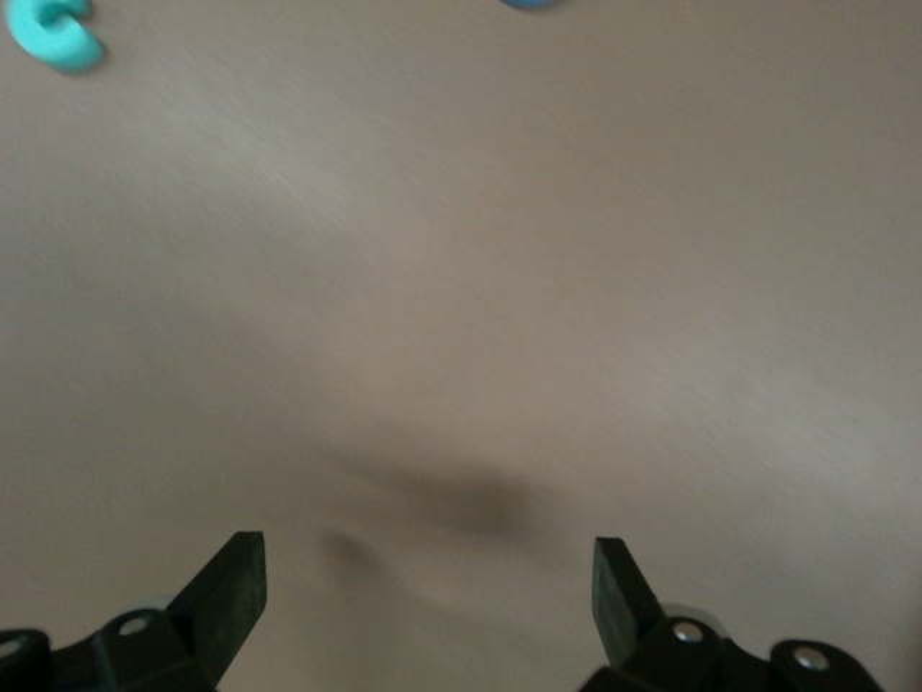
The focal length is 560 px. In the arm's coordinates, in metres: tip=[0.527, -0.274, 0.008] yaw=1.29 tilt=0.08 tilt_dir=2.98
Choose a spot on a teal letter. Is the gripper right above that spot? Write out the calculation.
Teal letter: at (58, 32)
Where the gripper would land: (434, 545)
Offset right in the image ≈ -0.112 m
Offset up in the image ≈ 0.163 m
Image right, in the arm's axes = (cos(yaw), sin(yaw)) = (cos(1.29), sin(1.29)) = (0.277, 0.961)
Image up, in the arm's axes = (-sin(yaw), cos(yaw)) = (-0.961, 0.277)
Move = offset right * image right + offset up * image up = -0.112 * (0.277, 0.961) + 0.163 * (-0.961, 0.277) = (-0.188, -0.062) m
New position = tip + move = (0.527, -0.274) + (-0.188, -0.062) = (0.339, -0.336) m
Distance to move = sqrt((-0.188)^2 + (-0.062)^2) = 0.198 m
Lined up (within 0.02 m)? 0.198 >= 0.02, so no
